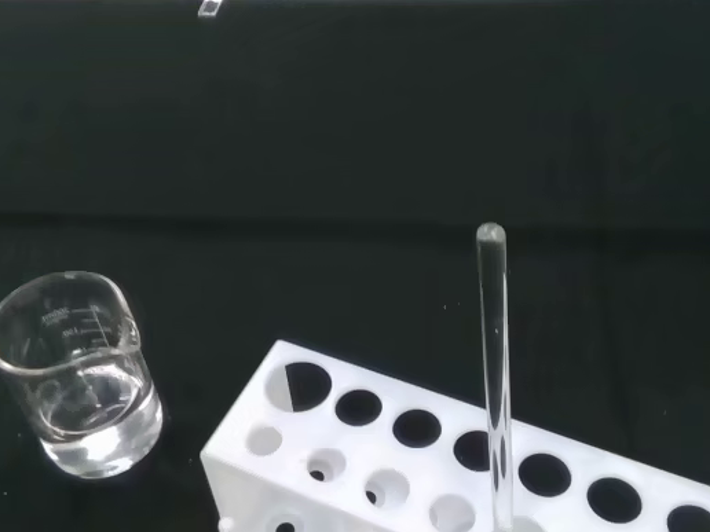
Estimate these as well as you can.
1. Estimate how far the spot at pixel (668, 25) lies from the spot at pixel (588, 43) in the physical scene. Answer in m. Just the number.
0.079
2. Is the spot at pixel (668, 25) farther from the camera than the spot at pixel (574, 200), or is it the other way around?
spot at pixel (668, 25)
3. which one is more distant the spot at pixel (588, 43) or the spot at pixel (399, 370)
spot at pixel (588, 43)
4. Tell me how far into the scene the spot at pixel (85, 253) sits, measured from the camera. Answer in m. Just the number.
0.588
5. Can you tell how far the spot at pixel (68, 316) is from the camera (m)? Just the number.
0.457
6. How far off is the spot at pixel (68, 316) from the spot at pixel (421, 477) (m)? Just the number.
0.218
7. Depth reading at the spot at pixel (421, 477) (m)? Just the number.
0.354
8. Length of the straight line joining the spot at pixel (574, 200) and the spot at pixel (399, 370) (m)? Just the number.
0.197
